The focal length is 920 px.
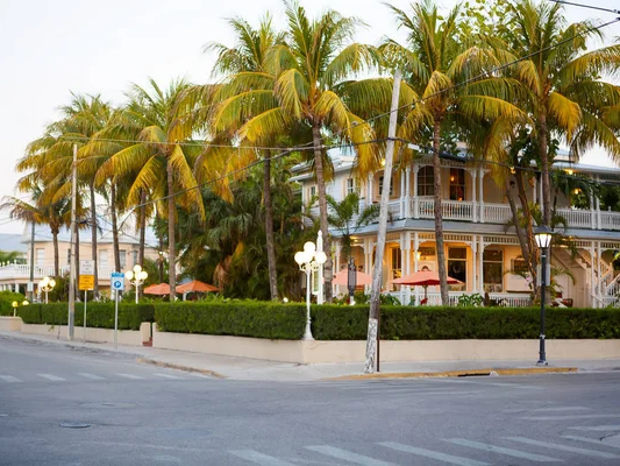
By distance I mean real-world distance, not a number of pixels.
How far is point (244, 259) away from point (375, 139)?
17.5 metres

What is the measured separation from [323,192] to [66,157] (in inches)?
909

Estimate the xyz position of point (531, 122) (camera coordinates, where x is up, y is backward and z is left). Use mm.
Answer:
(3794, -31875, -7627)

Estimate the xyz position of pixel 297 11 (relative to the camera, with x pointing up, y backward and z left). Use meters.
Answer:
(7.26, -30.15, 0.42)

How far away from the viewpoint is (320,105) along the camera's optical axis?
2949 centimetres

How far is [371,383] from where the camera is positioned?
69.5 ft

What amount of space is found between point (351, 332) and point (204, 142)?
15099mm

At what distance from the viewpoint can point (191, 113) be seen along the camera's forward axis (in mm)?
35635

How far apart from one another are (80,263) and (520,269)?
1976cm

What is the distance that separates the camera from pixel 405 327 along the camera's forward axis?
1102 inches

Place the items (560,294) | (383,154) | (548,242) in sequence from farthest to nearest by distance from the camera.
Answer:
(560,294) > (383,154) > (548,242)

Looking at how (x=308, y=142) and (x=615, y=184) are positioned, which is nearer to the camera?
(x=308, y=142)

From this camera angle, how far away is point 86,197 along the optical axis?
55591mm

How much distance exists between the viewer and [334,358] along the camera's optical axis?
2689 centimetres

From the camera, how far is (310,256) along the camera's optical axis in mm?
26939

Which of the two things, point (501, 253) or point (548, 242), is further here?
point (501, 253)

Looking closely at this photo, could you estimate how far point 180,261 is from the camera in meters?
53.9

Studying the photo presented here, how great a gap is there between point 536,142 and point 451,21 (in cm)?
739

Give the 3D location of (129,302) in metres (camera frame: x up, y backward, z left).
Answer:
(-3.19, -42.28, 8.30)

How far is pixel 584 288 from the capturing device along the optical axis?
142 feet

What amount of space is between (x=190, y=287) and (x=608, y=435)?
3962 centimetres

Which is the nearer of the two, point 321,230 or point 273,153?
point 321,230

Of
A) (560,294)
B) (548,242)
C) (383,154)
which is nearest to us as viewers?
(548,242)
